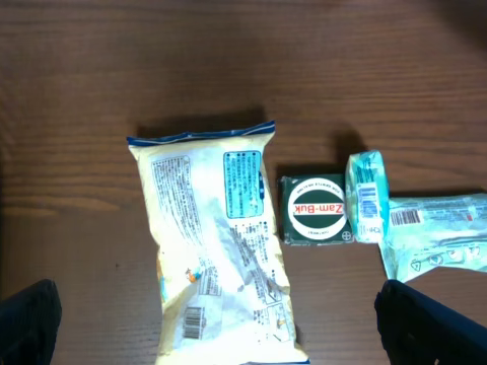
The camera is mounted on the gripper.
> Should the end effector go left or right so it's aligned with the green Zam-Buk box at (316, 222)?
Right
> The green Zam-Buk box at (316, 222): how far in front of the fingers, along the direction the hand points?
18 centimeters
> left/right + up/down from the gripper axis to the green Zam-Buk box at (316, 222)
Right by 9 centimeters and down by 9 centimeters
